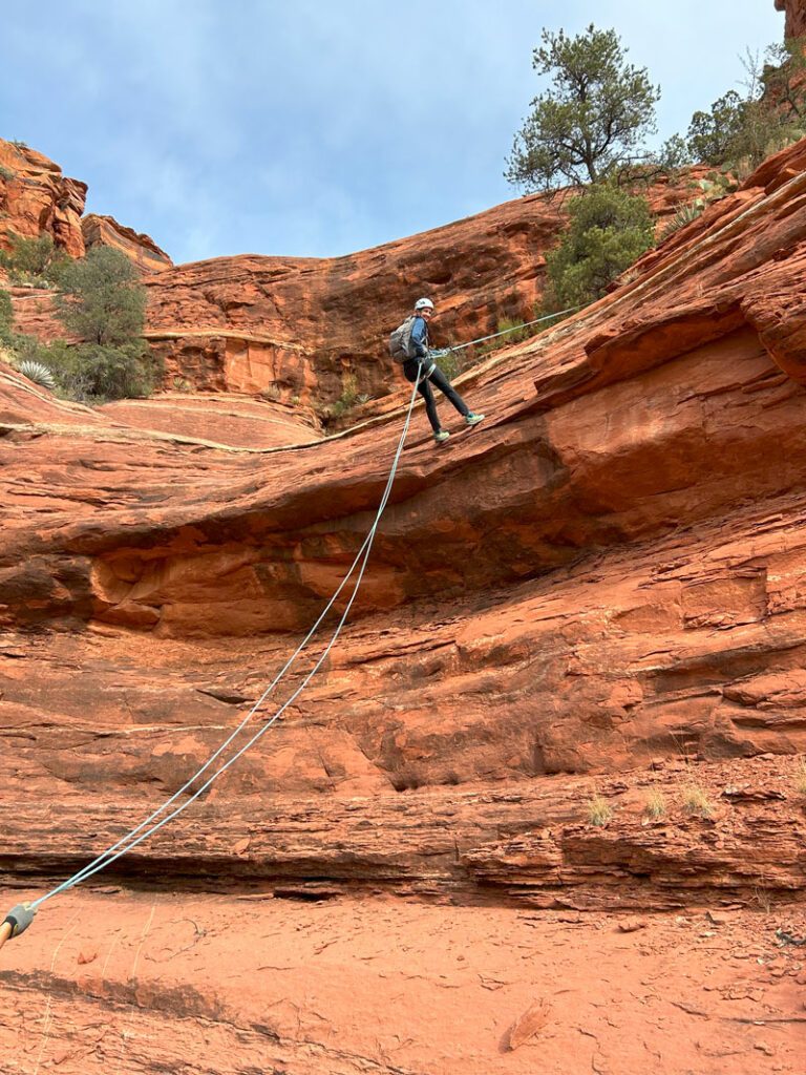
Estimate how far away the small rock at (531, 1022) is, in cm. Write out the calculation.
Edge pixels: (508, 1045), (549, 1006)
Physical size ≈ 33.2 cm
Apparent size = √((549 − 508)² + (1045 − 1006)²) = 57 px
Focal length ≈ 750 px
Distance = focal length × physical size / apparent size = 750 × 33.2 / 57 = 436.8 cm
